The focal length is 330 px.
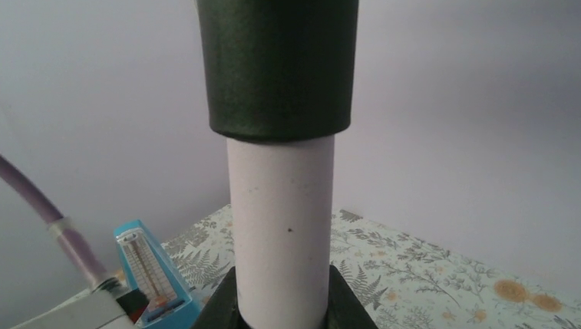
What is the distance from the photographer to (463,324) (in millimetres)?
441

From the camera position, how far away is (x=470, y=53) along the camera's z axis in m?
0.406

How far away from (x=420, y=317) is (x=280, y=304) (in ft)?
1.579

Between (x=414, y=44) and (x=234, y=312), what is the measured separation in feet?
1.521

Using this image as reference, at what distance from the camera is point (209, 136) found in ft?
2.745

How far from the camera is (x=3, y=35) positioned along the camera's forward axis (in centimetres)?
53.6

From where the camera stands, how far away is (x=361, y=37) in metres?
0.507

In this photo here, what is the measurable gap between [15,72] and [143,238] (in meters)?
0.396

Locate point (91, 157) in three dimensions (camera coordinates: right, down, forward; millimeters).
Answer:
(-409, -14, 661)

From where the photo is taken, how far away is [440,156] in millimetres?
498

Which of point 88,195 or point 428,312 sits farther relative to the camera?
point 88,195

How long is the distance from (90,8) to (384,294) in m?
0.729

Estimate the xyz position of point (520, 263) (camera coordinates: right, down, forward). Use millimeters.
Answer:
(332, 143, 480)

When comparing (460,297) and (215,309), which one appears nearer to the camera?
(215,309)

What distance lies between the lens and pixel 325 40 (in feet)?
0.165

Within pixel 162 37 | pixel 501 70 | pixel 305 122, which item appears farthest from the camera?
pixel 162 37

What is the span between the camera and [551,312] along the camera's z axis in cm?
43.4

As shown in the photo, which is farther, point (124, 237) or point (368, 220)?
point (368, 220)

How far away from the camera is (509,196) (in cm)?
44.9

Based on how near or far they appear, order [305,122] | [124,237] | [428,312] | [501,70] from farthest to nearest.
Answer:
[428,312] → [124,237] → [501,70] → [305,122]

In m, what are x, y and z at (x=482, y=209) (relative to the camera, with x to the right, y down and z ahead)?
(0.279, 0.066, 0.486)

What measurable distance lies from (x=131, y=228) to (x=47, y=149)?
320 mm

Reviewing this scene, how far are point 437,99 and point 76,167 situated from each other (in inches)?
26.26
